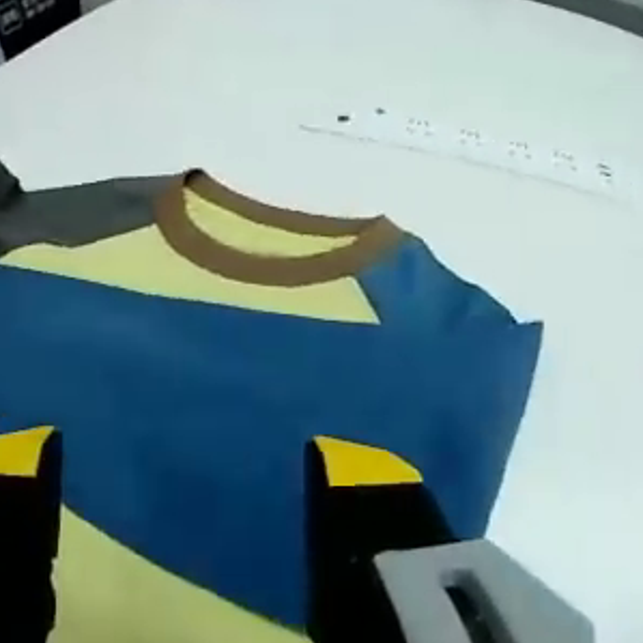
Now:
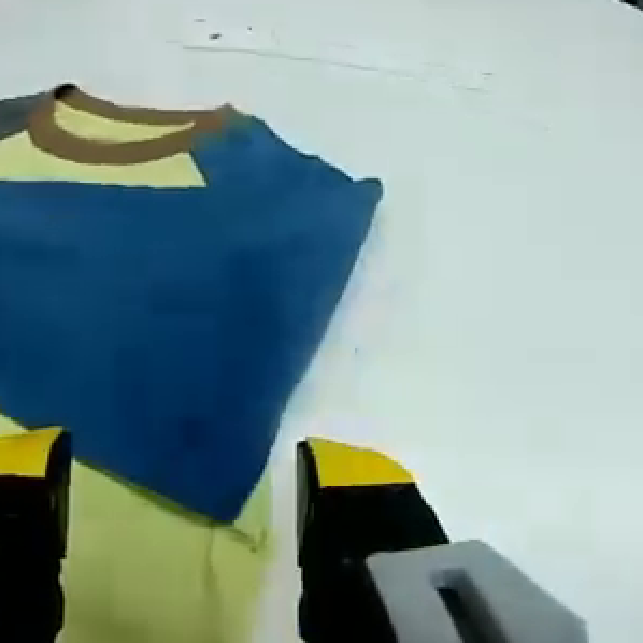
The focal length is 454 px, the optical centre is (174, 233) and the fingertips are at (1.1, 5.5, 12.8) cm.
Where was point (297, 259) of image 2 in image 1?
[472, 420]
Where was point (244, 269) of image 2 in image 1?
[420, 430]
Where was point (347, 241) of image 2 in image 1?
[515, 399]
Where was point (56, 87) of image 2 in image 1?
[182, 171]
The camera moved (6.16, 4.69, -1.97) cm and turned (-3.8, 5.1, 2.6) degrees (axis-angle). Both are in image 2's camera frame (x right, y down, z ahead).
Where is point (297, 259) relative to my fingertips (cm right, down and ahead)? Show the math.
Match in image 1: (472, 420)
Lens distortion: too large to triangulate
Depth by eye ~ 18.1 cm
Right of the camera ~ 5.1 cm
Down from the camera ~ 1.1 cm
From the fingertips = (right, down, depth) - fingertips = (5.1, 1.1, 18.1) - (1.1, 5.5, 12.8) = (4.0, -4.4, 5.3) cm
Between the fingers? no
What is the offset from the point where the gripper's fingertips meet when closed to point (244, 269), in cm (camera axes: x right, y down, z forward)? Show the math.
Match in image 1: (420, 430)
Lens distortion: too large to triangulate
Depth by eye ~ 18.1 cm
Right of the camera = (x - centre x) * depth / focal length = (244 - 174) * 18.1 / 454 = 2.8 cm
Down from the camera = (y - centre y) * depth / focal length = (269 - 233) * 18.1 / 454 = 1.4 cm
From the fingertips = (right, down, depth) - fingertips = (2.8, 1.4, 18.1) - (1.1, 5.5, 12.8) = (1.7, -4.1, 5.3) cm
Between the fingers? no
